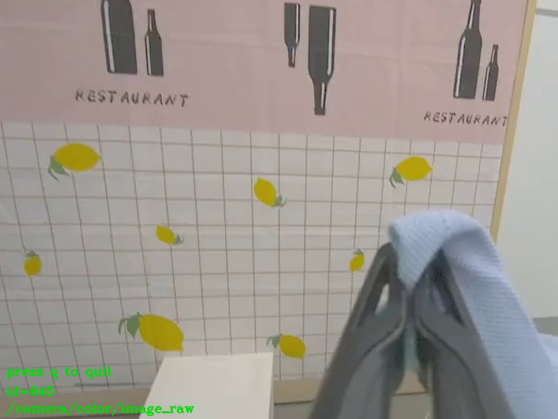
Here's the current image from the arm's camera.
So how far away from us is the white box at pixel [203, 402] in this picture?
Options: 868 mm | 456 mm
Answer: 868 mm
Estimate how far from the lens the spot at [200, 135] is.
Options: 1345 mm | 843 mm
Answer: 843 mm
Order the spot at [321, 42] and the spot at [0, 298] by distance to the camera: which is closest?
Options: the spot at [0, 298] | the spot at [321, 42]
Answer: the spot at [321, 42]
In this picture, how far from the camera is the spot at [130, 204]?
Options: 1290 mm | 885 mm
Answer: 885 mm
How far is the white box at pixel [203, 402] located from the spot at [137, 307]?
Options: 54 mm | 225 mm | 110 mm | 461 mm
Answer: 225 mm
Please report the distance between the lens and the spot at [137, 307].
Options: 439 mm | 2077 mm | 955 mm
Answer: 955 mm
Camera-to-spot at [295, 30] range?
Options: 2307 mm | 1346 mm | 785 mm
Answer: 785 mm
